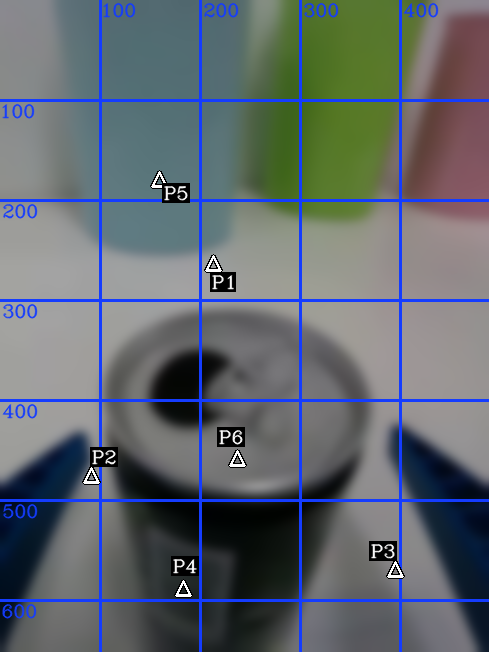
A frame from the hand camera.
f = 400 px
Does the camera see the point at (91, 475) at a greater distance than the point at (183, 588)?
yep
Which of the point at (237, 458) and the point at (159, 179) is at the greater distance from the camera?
the point at (159, 179)
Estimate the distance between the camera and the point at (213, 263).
approximately 36.7 centimeters
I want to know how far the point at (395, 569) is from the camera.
approximately 15.1 centimeters
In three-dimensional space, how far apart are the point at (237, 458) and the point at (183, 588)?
approximately 3.2 centimeters
